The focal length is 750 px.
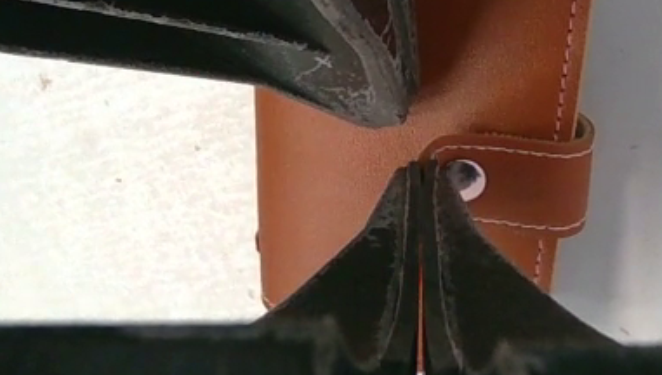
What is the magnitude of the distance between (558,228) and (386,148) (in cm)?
4.0

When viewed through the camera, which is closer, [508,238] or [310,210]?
[508,238]

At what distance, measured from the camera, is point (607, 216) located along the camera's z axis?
0.168 m

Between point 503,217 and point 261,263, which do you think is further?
point 261,263

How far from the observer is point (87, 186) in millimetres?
242

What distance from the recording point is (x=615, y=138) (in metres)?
0.160

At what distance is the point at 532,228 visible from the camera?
0.149 m

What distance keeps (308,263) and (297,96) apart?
6.0 centimetres

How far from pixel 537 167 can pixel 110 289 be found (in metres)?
0.162

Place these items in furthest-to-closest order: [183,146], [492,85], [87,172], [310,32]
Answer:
[87,172], [183,146], [492,85], [310,32]

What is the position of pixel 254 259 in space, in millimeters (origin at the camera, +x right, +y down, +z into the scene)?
(-21, 20, 223)

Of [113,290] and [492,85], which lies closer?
[492,85]

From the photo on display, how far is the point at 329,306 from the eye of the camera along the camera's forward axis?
8.5 cm

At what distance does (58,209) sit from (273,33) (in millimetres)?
162

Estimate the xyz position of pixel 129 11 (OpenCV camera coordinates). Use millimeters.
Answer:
(-27, -24, 102)

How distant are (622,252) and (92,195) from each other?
0.159 meters

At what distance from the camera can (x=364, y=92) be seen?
131 mm

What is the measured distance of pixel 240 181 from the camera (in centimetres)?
21.4

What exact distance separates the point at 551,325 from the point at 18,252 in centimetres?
23.2

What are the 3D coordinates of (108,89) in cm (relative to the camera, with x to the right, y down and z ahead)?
(-6.3, -2.9, 22.3)

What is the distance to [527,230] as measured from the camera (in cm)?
14.9

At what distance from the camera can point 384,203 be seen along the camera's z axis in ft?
0.404

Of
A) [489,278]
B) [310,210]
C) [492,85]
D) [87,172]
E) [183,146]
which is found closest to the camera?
[489,278]
